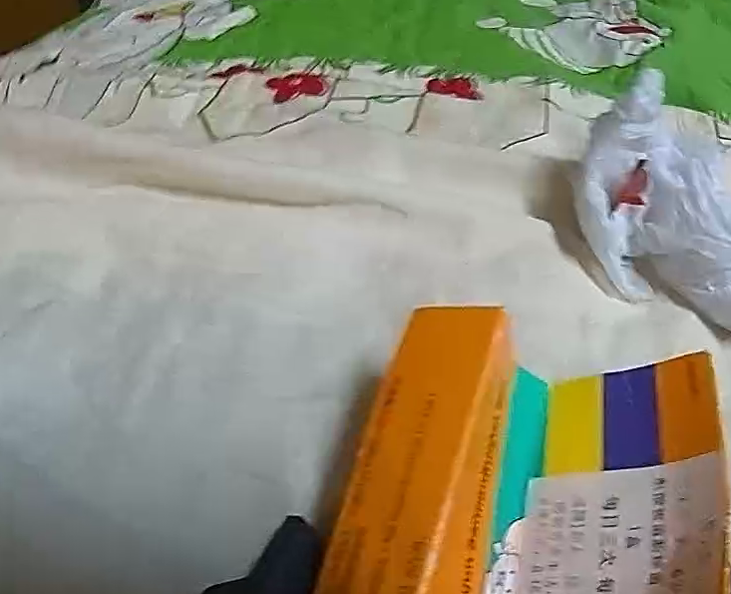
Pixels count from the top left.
Q1. how far past the spot at (408, 508) is the spot at (138, 278), depth-wise
(in cm)
A1. 8.2

Q2. need distance the spot at (436, 402) to the spot at (416, 542)
(in cm)
A2. 2.7

Q3. From the camera's point of view, is the spot at (436, 402) or the spot at (153, 291) farther away?
A3. spot at (153, 291)

Q4. I want to know how far the spot at (696, 573) is from the camera. (in cm)
A4. 7.6

Q5. How much distance lies between the spot at (696, 573) and the spot at (138, 278), point to point (cm)?
A5. 15.9

Q6. Check if the spot at (416, 542) is closer to camera than the spot at (6, 534).
A6. yes

